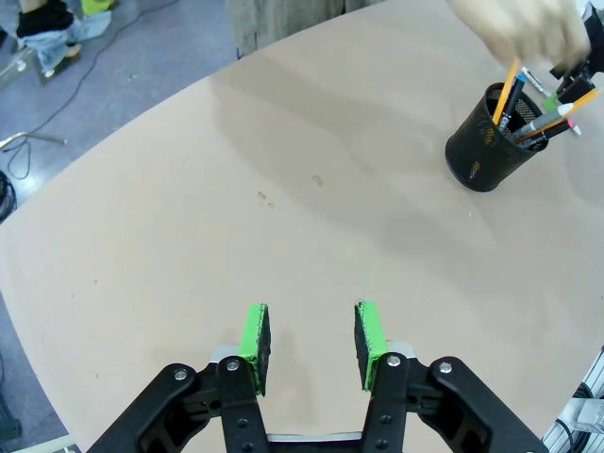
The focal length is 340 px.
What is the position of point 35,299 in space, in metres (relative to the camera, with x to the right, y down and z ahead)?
(-0.292, 0.075, 0.289)

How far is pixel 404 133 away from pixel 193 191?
0.241 meters

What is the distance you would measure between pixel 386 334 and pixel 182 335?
191mm

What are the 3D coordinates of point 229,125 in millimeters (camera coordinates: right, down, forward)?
(-79, -117, 359)

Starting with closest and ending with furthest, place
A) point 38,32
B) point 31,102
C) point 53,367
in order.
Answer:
point 53,367, point 38,32, point 31,102

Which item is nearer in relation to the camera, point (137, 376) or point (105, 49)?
point (137, 376)

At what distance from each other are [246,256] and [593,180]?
1.659ft

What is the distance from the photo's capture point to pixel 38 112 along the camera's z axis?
4.566ft

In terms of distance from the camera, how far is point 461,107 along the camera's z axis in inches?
15.26

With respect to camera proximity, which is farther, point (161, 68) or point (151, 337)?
point (161, 68)

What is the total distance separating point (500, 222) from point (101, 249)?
0.436 m

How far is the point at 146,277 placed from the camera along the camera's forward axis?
307 mm

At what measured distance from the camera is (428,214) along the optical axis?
342mm

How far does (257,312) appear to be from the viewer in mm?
137

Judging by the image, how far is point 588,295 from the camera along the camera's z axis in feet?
1.068

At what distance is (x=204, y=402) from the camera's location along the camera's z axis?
0.096 m

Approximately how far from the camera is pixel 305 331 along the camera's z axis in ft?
0.992

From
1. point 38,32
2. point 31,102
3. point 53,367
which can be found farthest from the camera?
point 31,102

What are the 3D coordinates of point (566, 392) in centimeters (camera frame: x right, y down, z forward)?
(32.3, 19.6, 29.0)

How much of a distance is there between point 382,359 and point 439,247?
25.8 cm

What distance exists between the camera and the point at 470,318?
0.313 m

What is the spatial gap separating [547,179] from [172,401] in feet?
1.560
